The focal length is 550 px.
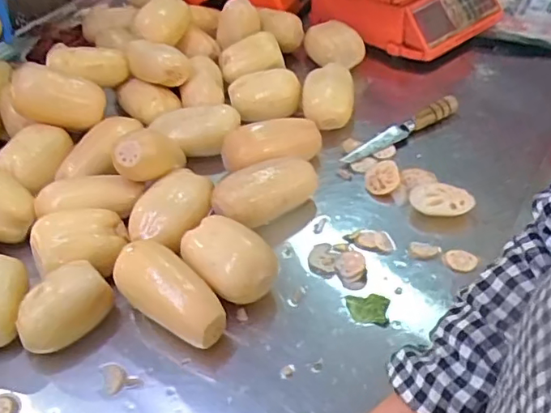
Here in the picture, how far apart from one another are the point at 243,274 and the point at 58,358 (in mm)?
227

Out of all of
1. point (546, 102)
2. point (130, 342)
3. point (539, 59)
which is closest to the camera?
point (130, 342)

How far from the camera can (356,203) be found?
0.714 m

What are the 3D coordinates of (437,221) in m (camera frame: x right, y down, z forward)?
(0.192, 0.018, 0.662)

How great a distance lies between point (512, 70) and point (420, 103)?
191 millimetres

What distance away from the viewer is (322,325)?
0.573 m

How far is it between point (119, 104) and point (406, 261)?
555mm

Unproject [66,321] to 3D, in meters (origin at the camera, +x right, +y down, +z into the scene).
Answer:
(-0.215, 0.119, 0.552)

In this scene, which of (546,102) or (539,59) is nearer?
(546,102)

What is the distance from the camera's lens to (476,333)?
0.355m

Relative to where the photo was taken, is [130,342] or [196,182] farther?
[196,182]

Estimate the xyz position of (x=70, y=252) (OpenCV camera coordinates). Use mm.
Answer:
(-234, 52, 611)

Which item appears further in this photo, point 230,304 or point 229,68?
point 229,68

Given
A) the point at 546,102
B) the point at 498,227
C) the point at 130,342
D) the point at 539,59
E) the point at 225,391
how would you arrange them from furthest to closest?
the point at 539,59 → the point at 546,102 → the point at 498,227 → the point at 130,342 → the point at 225,391

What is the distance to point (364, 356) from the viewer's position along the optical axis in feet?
1.778

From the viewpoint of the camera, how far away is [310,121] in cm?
80.1

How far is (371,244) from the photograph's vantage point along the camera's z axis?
65.7 centimetres

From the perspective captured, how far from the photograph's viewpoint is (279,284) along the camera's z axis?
0.614 meters

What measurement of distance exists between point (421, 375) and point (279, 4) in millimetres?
930

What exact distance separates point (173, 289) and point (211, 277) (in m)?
0.051

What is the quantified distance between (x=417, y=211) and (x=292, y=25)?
0.505 metres

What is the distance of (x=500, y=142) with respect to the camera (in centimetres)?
77.0

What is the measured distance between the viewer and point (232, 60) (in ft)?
3.158
